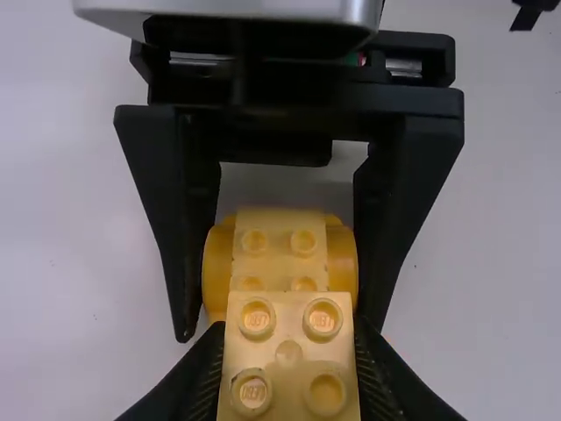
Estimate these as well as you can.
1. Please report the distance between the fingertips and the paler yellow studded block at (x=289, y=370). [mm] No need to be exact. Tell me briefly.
My estimate: 16 mm.
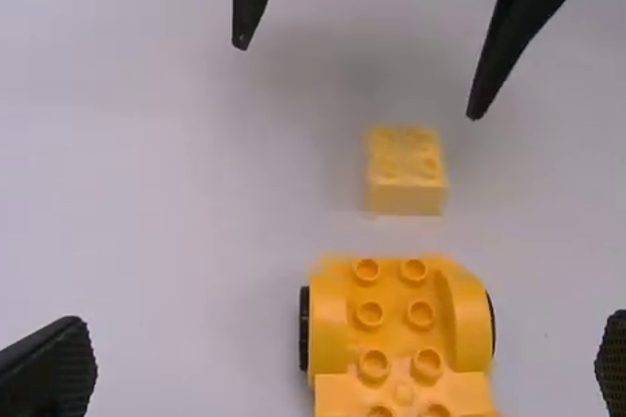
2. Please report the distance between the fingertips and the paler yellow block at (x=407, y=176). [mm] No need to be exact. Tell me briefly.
My estimate: 126 mm.
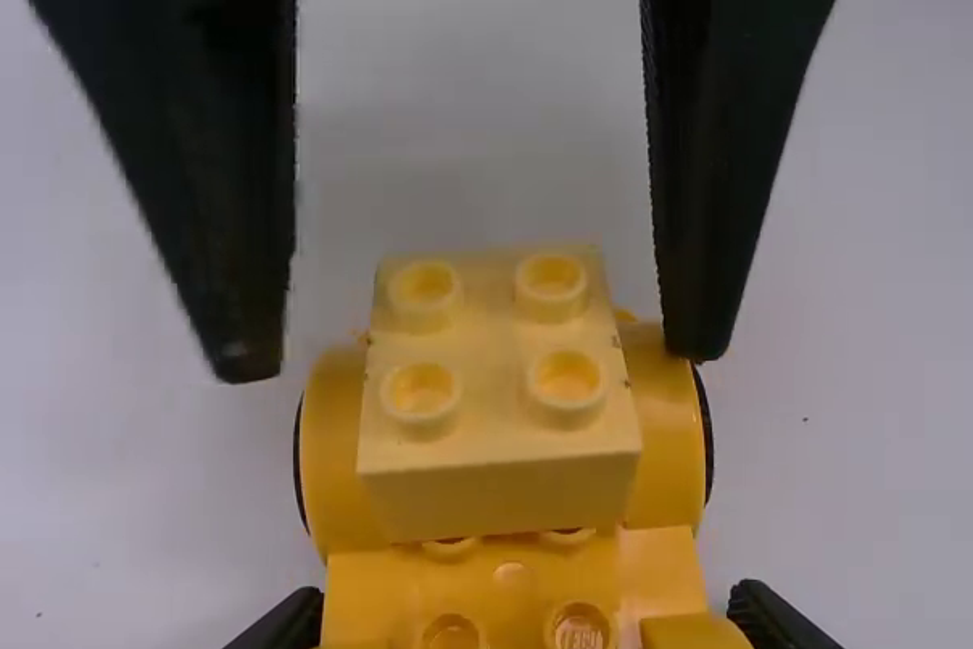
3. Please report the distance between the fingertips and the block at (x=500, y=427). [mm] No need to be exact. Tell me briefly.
My estimate: 39 mm.
